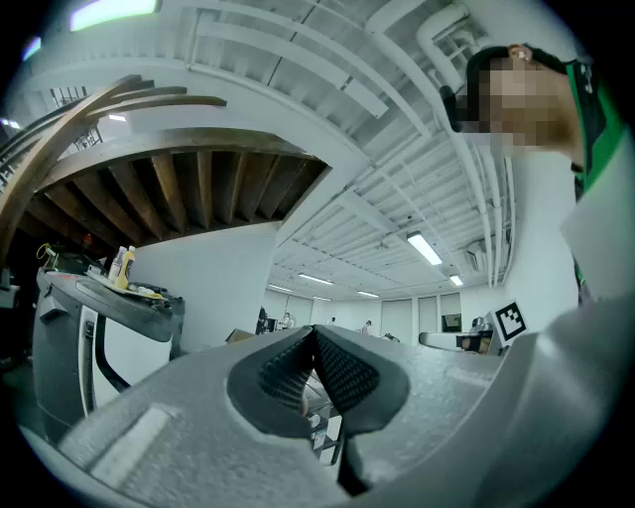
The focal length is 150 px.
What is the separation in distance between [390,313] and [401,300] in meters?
0.616

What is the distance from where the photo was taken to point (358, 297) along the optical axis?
5.194m

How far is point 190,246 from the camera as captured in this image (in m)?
1.448

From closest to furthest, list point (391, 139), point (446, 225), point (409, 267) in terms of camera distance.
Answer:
point (391, 139) < point (446, 225) < point (409, 267)

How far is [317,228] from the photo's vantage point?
2.500 meters

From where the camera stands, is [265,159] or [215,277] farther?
[215,277]

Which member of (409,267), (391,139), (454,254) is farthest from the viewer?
(409,267)

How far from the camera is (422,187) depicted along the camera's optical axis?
1395 mm

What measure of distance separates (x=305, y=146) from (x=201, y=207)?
3.522 feet

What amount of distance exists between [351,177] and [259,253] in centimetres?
149.1

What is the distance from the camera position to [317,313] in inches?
217.70

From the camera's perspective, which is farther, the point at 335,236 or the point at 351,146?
the point at 335,236

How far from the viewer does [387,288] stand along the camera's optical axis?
4729 millimetres

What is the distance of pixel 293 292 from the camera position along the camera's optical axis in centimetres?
515.6

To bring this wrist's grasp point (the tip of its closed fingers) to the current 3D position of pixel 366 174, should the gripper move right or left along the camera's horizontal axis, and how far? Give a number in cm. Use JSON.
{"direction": "right", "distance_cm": 42.6}

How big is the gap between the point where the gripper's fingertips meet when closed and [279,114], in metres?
1.239

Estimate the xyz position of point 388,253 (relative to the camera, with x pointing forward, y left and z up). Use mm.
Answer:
(2850, -1466, -51)

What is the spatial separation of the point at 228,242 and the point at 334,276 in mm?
3236

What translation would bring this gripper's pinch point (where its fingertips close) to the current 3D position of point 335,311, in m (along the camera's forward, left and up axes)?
(5.275, -0.736, -2.226)

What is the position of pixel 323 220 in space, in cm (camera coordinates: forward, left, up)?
(228.3, -12.0, 47.1)

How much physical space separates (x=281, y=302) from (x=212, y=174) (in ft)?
15.763

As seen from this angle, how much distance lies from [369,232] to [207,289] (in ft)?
7.956

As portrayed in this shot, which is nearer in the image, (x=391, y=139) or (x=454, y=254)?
(x=391, y=139)

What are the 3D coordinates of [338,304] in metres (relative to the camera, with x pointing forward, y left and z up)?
(5.528, -0.873, -2.054)

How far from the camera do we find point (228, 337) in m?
1.268

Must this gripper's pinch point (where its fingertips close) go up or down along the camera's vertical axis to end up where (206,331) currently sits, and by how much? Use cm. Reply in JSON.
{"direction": "down", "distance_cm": 87.0}

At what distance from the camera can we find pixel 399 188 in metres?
1.223
